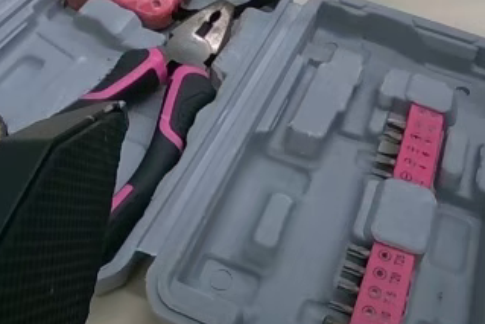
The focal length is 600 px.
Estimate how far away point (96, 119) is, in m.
0.088
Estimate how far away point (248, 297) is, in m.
0.210
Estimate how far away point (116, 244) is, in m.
0.216
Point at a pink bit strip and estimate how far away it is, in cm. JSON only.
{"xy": [379, 308], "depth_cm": 20.4}
